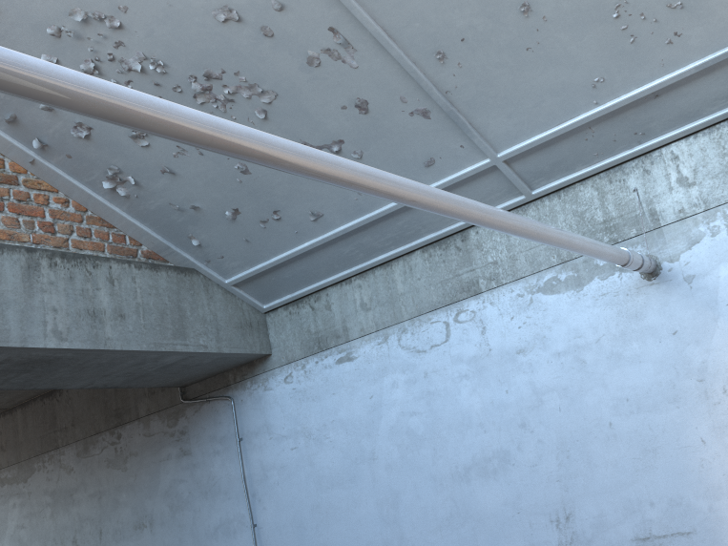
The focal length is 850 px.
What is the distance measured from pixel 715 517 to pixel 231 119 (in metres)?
3.68

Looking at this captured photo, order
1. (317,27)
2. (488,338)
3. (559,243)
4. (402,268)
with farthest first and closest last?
1. (402,268)
2. (488,338)
3. (317,27)
4. (559,243)

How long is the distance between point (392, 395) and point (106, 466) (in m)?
3.42

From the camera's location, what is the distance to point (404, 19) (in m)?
4.53

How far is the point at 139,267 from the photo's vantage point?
613 cm

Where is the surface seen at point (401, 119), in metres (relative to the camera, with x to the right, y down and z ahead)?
(0.23, -0.93, 5.12)

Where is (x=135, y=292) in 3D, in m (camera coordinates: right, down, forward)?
(-1.60, 0.14, 6.03)

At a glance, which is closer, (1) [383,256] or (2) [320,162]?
(2) [320,162]

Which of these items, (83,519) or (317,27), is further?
(83,519)

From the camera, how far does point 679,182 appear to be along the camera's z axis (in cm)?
498

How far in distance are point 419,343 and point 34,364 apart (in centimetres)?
259

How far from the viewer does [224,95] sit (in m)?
5.10

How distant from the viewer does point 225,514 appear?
23.1 feet

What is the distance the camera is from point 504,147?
5226 mm

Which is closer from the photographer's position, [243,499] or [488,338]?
[488,338]

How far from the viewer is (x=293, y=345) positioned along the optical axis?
6768 millimetres

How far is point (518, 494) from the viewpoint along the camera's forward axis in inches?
214

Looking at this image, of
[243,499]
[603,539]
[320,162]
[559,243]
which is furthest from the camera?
[243,499]

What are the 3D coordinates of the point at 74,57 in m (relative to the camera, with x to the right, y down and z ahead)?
(-1.67, -1.24, 4.97)

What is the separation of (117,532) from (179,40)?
16.3 ft

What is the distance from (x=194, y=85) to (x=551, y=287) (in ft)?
8.35

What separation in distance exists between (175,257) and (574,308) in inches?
118

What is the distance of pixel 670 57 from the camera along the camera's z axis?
456cm
